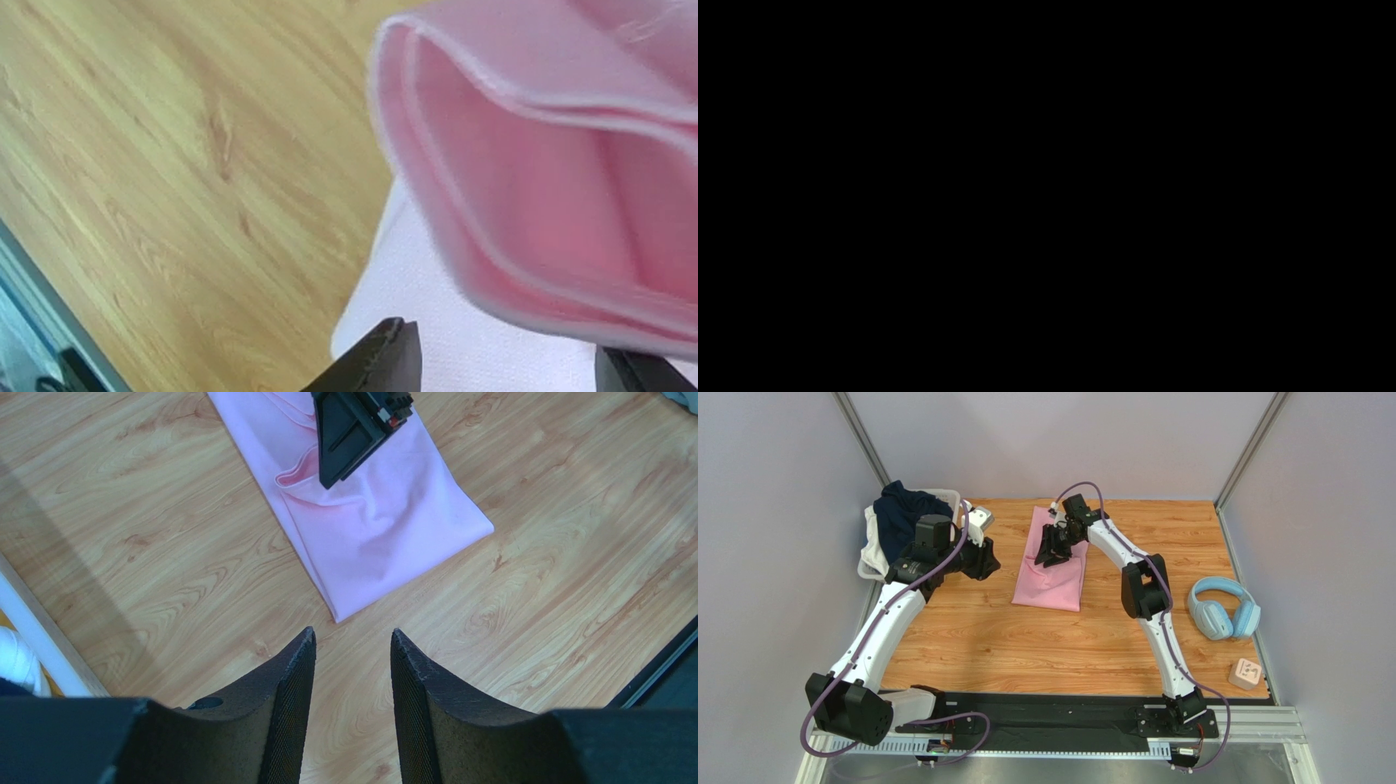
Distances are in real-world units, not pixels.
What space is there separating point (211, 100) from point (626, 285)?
192mm

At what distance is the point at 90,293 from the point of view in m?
0.545

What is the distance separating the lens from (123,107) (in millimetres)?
373

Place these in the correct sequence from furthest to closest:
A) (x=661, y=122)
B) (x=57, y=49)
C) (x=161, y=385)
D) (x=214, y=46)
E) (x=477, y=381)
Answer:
(x=161, y=385)
(x=57, y=49)
(x=214, y=46)
(x=477, y=381)
(x=661, y=122)

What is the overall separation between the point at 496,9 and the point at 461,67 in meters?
0.011

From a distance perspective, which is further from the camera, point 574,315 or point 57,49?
point 57,49

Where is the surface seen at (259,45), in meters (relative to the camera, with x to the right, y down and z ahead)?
(-0.025, -0.044, 0.264)

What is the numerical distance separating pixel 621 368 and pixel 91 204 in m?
0.396

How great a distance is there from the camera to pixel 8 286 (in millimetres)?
718

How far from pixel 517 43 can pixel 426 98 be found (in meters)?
0.019

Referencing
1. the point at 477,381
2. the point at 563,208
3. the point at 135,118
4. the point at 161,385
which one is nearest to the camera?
the point at 563,208

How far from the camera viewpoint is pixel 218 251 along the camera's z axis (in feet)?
1.163

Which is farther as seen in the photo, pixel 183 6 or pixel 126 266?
pixel 126 266

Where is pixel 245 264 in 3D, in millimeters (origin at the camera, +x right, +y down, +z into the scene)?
(-38, 27, 338)

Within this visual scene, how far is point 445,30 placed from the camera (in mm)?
136

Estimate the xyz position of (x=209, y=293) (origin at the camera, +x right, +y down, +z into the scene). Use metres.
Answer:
(-0.058, 0.043, 0.383)

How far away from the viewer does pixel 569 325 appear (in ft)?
0.427

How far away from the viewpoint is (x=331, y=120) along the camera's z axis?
0.248 m

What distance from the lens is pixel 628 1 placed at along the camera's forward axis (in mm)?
141

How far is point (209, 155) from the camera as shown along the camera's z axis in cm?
32.4

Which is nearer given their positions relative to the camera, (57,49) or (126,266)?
(57,49)

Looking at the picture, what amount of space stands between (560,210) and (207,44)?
175mm

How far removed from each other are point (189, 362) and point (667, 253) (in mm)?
342
